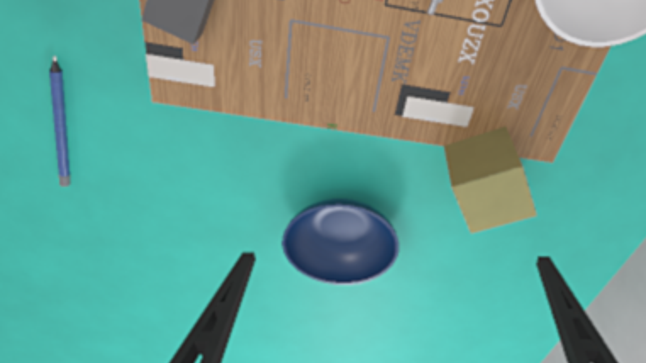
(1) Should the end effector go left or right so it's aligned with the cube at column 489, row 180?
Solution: right
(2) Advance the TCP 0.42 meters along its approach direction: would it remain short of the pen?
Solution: no
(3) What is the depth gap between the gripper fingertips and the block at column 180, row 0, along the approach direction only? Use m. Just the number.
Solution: 0.184
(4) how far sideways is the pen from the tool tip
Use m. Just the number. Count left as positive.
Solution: +0.276
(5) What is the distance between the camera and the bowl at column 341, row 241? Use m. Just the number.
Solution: 0.444
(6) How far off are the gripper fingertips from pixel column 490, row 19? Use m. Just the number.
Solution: 0.221
